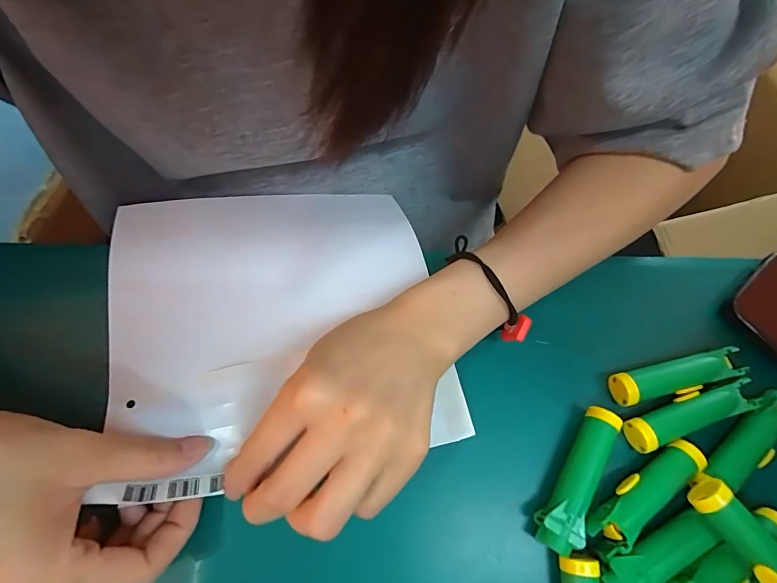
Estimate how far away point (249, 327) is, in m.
0.263
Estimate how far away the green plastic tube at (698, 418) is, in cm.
24.5
